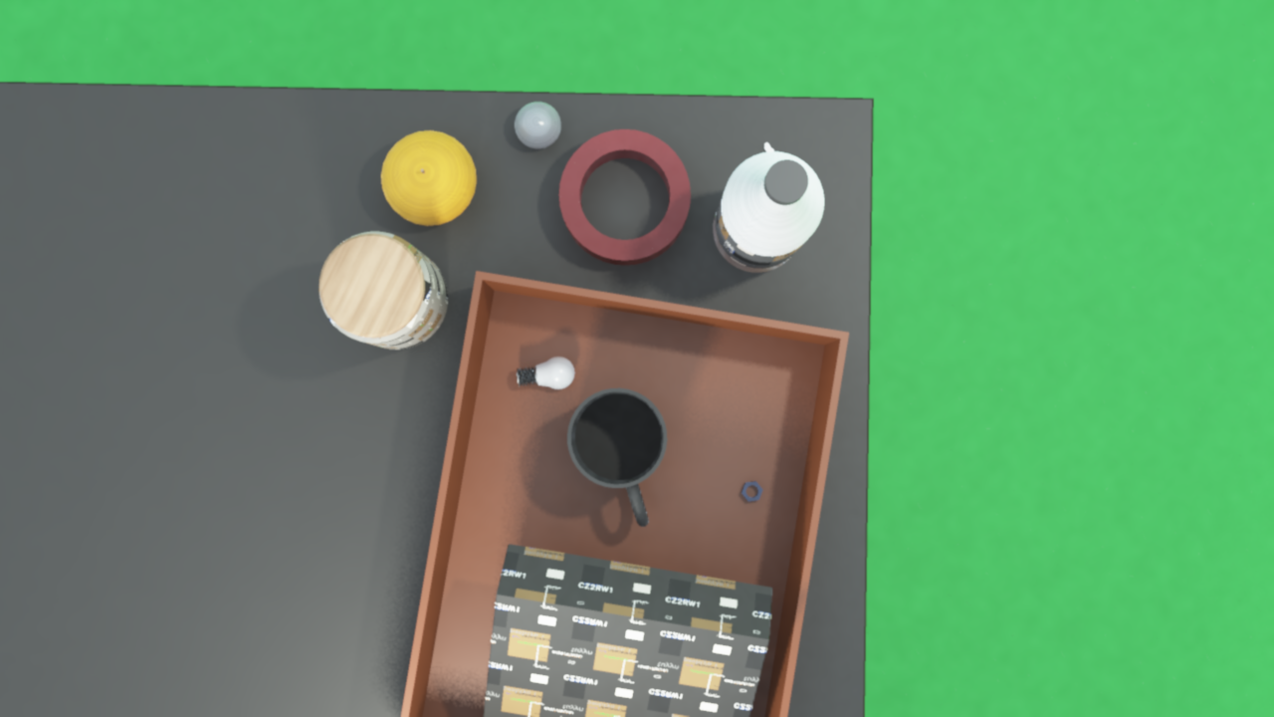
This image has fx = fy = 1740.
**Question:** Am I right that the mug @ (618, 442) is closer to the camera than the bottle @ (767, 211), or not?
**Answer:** no

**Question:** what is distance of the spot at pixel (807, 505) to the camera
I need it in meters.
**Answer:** 1.42 metres

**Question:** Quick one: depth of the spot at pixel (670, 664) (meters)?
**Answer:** 1.37 metres

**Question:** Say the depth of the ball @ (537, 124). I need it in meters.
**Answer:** 1.47 metres

